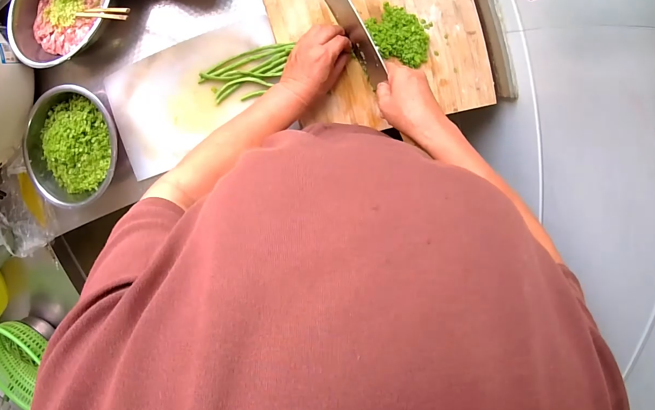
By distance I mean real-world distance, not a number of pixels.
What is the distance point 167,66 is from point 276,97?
20.5 cm

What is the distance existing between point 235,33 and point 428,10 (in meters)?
0.31

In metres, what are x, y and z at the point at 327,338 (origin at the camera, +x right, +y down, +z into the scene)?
(0.001, 0.061, 0.146)

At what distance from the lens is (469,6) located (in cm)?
46.4

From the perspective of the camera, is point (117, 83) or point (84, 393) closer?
point (84, 393)

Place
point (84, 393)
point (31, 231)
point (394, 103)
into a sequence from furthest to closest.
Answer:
point (31, 231), point (394, 103), point (84, 393)

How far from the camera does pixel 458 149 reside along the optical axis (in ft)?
1.16

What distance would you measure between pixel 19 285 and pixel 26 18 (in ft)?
2.01

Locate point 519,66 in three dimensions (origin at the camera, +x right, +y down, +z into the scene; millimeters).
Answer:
(328, -238, 463)

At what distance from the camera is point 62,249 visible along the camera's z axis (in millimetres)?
562

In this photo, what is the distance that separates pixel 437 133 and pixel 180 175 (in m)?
0.28

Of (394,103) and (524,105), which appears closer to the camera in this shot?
(394,103)

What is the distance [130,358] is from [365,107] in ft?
1.53

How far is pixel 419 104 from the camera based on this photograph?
0.36 m

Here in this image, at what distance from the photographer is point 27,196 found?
1.482 ft

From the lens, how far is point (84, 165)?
1.470 feet

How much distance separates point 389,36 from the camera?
46.1cm

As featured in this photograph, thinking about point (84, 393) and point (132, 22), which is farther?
point (132, 22)

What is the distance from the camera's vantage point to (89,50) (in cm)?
42.8

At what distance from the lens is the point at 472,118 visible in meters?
0.65

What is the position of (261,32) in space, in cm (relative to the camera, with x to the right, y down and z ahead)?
(-9.7, -27.0, 46.3)

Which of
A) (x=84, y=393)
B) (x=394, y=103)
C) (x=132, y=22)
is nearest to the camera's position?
(x=84, y=393)

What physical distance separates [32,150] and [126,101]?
21.2cm
